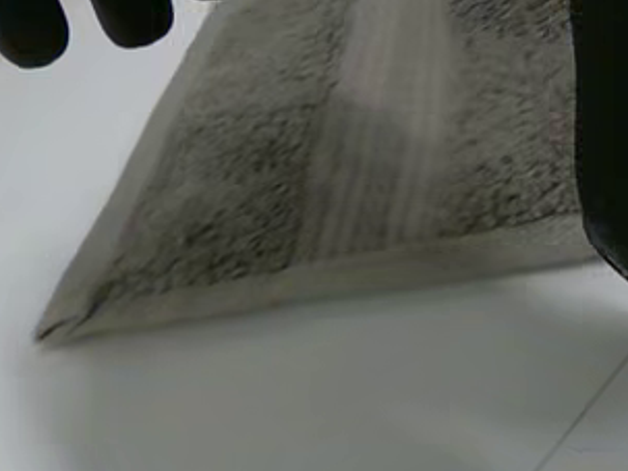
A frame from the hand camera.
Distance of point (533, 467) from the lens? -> 5.1 inches
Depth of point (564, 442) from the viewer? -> 5.1 inches
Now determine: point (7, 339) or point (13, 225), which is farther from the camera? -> point (13, 225)
